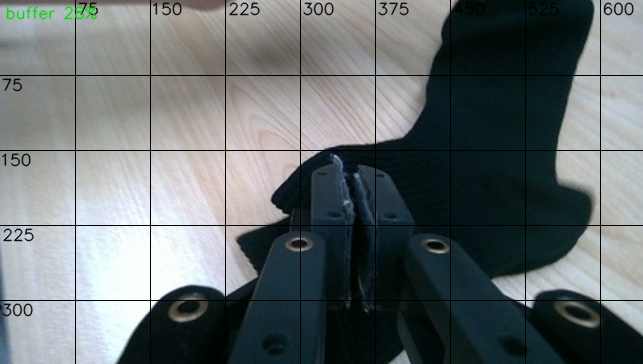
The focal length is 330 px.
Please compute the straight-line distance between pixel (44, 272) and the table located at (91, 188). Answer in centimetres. 4.5 centimetres
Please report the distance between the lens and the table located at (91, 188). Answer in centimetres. 17.3 centimetres
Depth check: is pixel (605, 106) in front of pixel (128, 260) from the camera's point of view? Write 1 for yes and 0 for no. 0
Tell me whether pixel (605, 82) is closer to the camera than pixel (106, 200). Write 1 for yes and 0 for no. 0
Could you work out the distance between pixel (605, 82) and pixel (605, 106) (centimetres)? 2.8 centimetres
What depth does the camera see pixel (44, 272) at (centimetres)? 14.8 centimetres
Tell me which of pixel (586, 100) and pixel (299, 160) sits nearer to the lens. pixel (299, 160)
